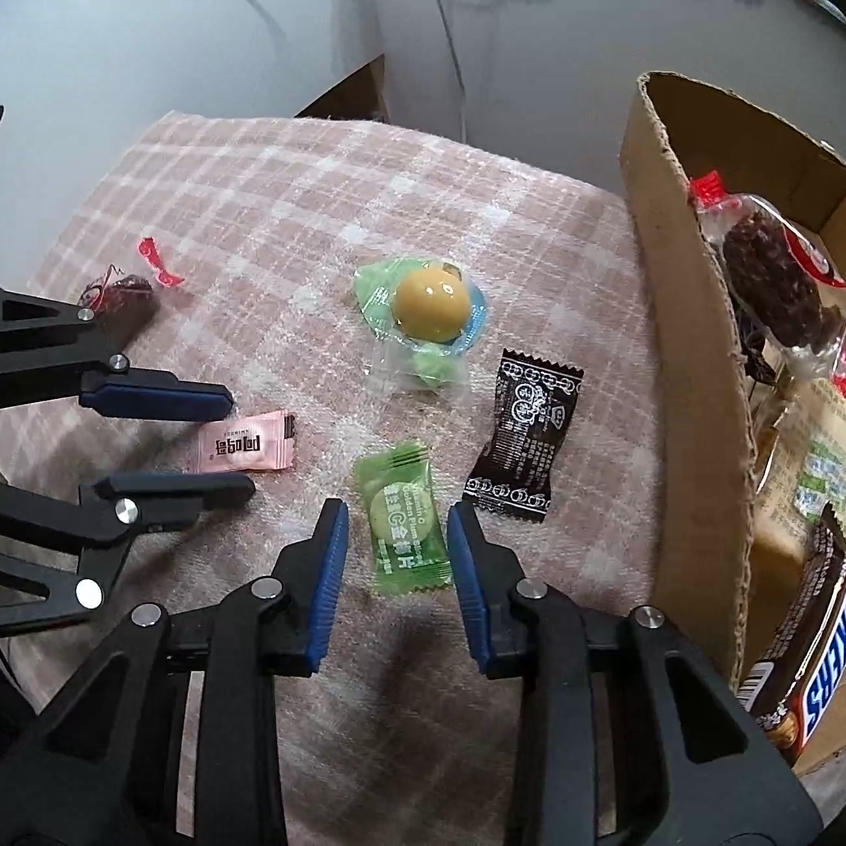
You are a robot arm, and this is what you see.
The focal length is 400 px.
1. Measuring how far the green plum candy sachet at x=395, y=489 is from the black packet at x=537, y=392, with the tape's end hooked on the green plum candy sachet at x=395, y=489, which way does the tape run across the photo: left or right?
right
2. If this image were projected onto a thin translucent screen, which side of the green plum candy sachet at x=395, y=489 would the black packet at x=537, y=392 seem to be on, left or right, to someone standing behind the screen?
left
